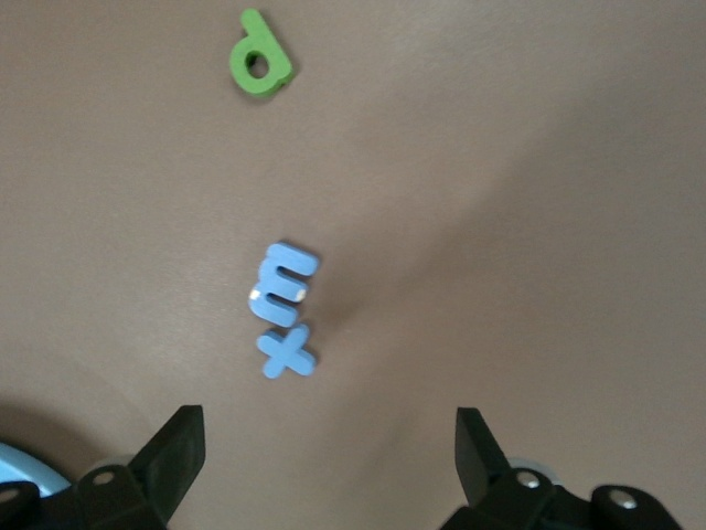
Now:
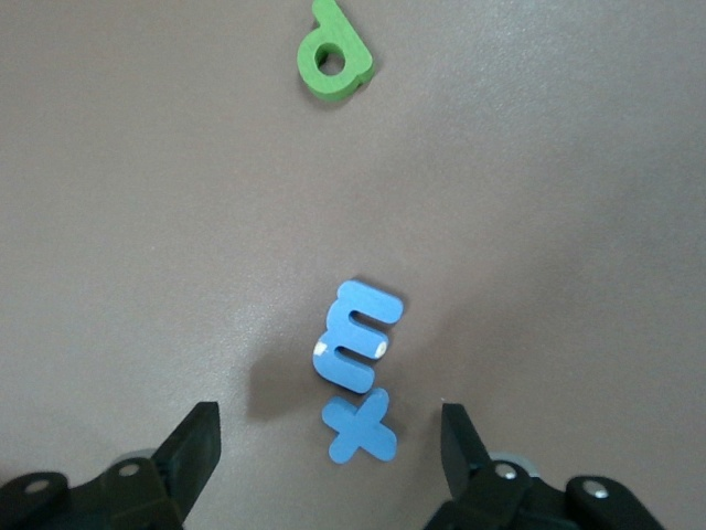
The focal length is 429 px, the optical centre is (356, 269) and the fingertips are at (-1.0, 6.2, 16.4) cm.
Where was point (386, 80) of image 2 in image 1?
[304, 81]
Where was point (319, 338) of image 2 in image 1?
[253, 287]
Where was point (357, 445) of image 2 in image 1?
[285, 365]
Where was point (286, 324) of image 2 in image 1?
[228, 276]
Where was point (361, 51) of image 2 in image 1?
[282, 59]
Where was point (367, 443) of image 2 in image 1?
[292, 363]
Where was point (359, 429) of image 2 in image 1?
[285, 354]
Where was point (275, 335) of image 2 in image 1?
[219, 284]
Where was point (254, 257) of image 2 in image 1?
[201, 224]
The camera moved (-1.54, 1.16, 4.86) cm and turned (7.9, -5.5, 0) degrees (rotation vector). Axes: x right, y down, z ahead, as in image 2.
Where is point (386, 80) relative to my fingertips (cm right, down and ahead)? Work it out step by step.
Same point in image 1: (304, 81)
Lens distortion: small
With the camera's turn undone = (304, 81) rotated by (-7.9, 5.5, 0) degrees = (347, 149)
Disparity in y = 149 - 80 = 69 px
Pixels from centre = 149 - 269 = -120 px
Depth = (focal length * move down - pixels from centre * move ahead) / disparity = (429 * 1.16 - (-120) * 4.86) / 69 = (497.64 - (-583.2)) / 69 = 1080.84 / 69 = 15.7 cm
Right of the camera = (x - centre x) * depth / focal length = (386 - 356) * 15.7 / 429 = 1.1 cm
Down from the camera = (y - centre y) * depth / focal length = (80 - 269) * 15.7 / 429 = -6.9 cm
Offset = (right, down, depth) - fingertips = (1.1, -6.9, 15.7) - (-1.0, 6.2, 16.4) = (2.1, -13.1, -0.7) cm
Would the fingertips close on that exact spot? no
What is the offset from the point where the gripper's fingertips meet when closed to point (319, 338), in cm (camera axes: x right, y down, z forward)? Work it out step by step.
Same point in image 1: (253, 287)
Lens distortion: small
With the camera's turn undone = (253, 287) rotated by (-7.9, 5.5, 0) degrees = (295, 346)
Disparity in x = 295 - 319 = -24 px
Pixels from centre = 295 - 356 = -61 px
Depth = (focal length * move right - pixels from centre * move ahead) / disparity = (429 * (-1.54) - (-61) * 4.86) / (-24) = (-660.66 - (-296.46)) / (-24) = -364.2 / (-24) = 15.2 cm
Right of the camera = (x - centre x) * depth / focal length = (319 - 356) * 15.2 / 429 = -1.3 cm
Down from the camera = (y - centre y) * depth / focal length = (338 - 269) * 15.2 / 429 = 2.4 cm
Offset = (right, down, depth) - fingertips = (-1.3, 2.4, 15.2) - (-1.0, 6.2, 16.4) = (-0.3, -3.8, -1.2) cm
Would the fingertips close on that exact spot? no
